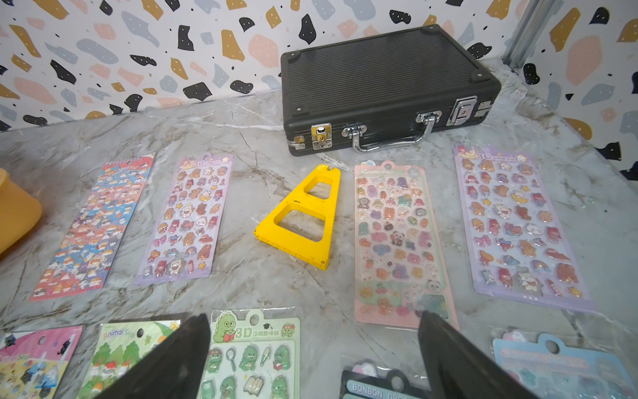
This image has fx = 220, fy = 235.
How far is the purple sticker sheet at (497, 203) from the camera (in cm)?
25.0
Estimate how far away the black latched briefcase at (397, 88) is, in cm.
29.9
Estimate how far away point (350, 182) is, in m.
0.313
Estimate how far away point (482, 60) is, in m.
0.437
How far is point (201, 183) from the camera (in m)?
0.342
